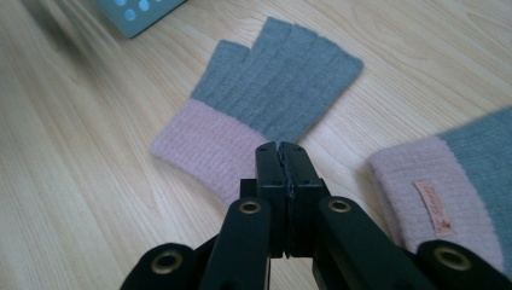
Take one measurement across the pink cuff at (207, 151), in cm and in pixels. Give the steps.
Actual size ≈ 5.1 cm
Edges: (192, 174), (232, 117)
Size in the image = √((232 − 192)² + (174 − 117)²) = 70 px
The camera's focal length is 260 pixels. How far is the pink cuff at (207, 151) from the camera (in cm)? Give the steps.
Distance = focal length × actual size ÷ size in the image = 260 × 5.1 ÷ 70 = 18.9 cm
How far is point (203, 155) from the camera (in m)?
0.184
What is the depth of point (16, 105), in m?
0.227
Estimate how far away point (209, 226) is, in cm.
17.7
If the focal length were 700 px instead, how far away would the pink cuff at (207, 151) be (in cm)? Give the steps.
Distance = focal length × actual size ÷ size in the image = 700 × 5.1 ÷ 70 = 51.0 cm
